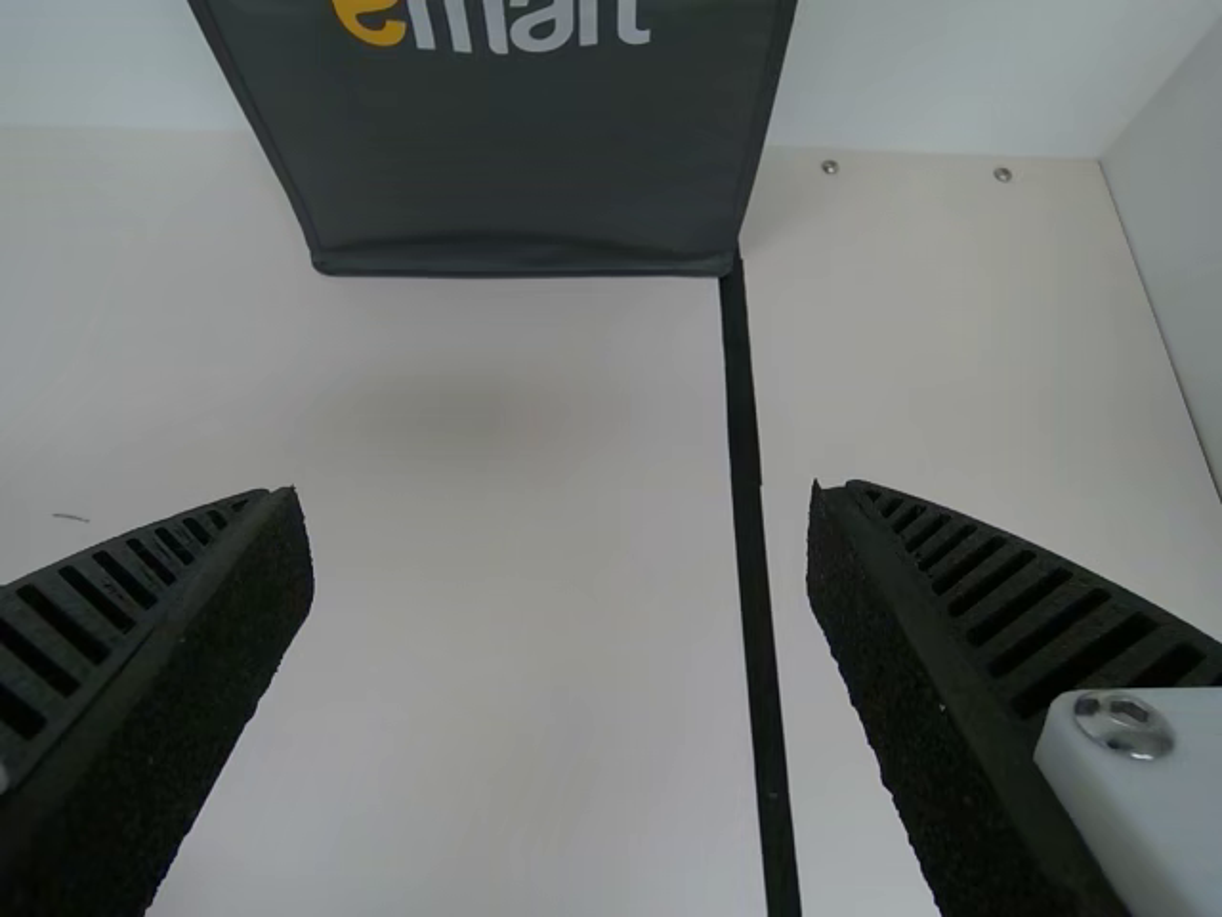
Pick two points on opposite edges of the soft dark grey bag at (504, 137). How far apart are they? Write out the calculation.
Real span ~ 28.8 cm
Endpoints: (260, 137), (762, 137)
Span in the image = 762 - 260 = 502 px
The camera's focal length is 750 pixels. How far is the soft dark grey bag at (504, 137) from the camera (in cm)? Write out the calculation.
Distance = focal length * real span / span in the image = 750 * 28.8 / 502 = 43.0 cm
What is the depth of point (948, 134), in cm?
58.7
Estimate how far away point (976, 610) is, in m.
0.08
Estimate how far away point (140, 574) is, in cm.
8.7
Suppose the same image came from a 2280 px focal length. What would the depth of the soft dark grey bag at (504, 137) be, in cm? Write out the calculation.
Distance = focal length * real span / span in the image = 2280 * 28.8 / 502 = 130.8 cm
